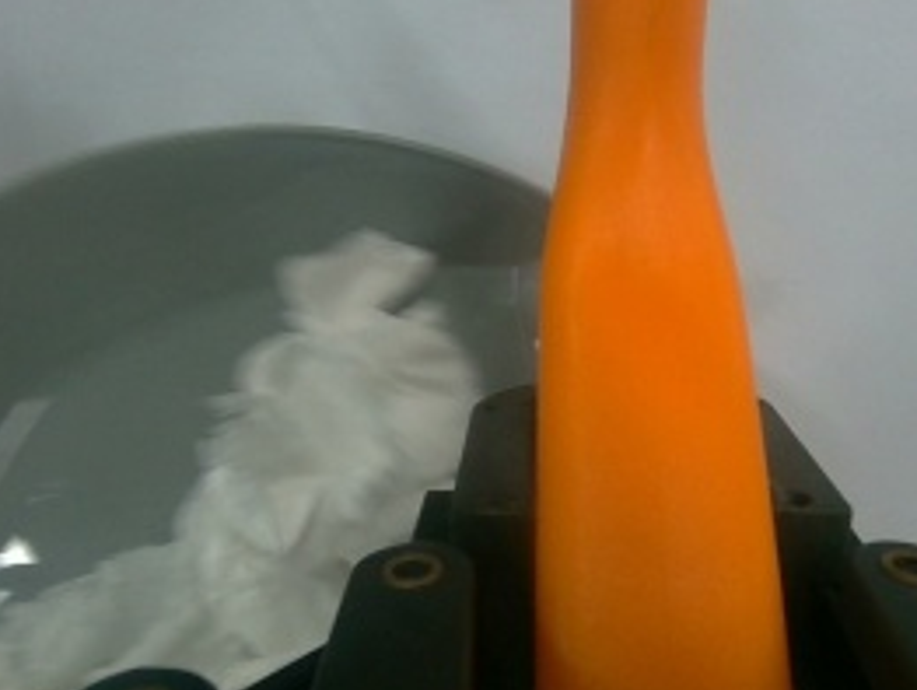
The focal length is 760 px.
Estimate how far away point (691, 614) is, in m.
0.070
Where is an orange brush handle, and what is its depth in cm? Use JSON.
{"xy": [659, 642], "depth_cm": 7.0}
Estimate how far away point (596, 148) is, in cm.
9.1
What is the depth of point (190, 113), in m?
0.216
